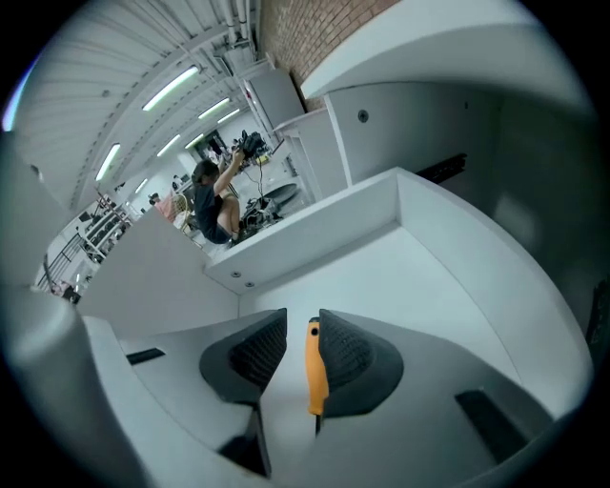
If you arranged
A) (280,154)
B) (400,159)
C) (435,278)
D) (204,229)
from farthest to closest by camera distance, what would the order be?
(280,154) > (204,229) > (400,159) > (435,278)

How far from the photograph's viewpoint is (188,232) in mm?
2319

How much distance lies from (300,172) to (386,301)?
154.7 cm

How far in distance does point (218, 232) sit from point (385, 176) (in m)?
1.39

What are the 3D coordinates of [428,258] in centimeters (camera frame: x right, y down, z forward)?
(15.0, 2.2, 14.2)

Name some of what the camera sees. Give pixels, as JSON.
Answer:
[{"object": "open drawer", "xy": [439, 276]}, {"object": "orange-handled screwdriver", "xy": [316, 368]}]

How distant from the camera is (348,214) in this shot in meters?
0.17

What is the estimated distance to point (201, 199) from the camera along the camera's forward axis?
3.345 feet

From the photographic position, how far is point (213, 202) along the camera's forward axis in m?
1.07

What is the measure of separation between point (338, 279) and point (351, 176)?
13.1 centimetres

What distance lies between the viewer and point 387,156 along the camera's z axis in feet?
0.51

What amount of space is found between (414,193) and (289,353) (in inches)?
8.94

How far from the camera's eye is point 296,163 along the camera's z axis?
1377 mm

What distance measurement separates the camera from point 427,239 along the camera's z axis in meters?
0.14

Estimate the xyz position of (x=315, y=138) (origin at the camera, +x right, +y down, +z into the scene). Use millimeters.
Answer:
(49, -481, 593)

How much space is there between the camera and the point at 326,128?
569 millimetres

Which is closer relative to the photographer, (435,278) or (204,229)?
(435,278)

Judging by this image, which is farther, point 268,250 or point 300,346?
point 268,250
